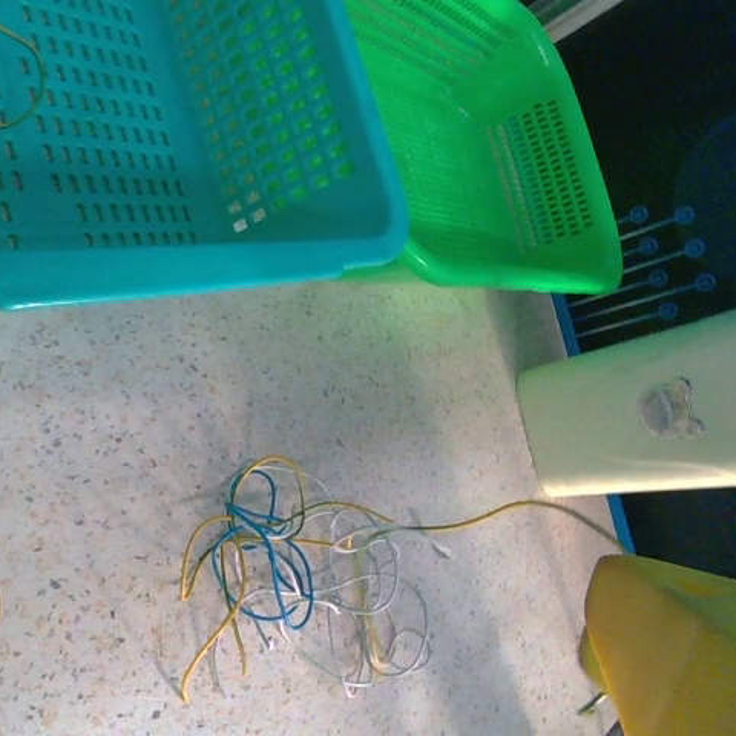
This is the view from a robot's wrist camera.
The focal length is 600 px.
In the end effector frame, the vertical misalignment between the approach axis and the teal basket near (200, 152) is 28 mm up.
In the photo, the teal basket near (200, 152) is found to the left of the gripper.
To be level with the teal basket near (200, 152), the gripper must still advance 289 mm.
